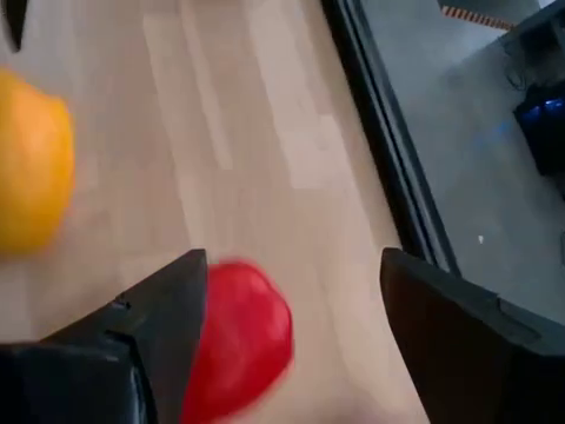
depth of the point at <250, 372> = 17.3 centimetres
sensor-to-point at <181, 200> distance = 26.1 centimetres
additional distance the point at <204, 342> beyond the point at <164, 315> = 9.9 centimetres
